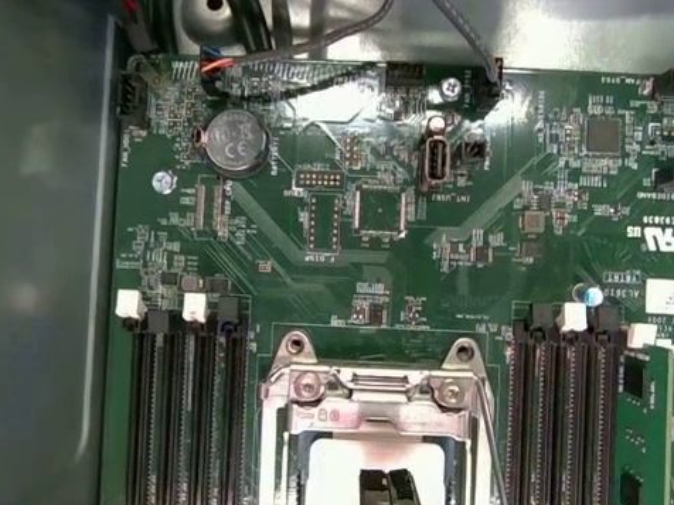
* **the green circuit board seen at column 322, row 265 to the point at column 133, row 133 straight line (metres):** 0.08
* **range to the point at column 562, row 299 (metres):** 0.18
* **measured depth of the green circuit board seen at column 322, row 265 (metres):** 0.19
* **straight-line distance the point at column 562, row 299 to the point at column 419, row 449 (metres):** 0.07
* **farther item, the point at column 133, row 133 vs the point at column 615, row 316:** point at column 133, row 133
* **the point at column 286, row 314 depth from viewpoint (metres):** 0.19
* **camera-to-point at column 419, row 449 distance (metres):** 0.17
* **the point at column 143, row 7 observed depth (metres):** 0.18
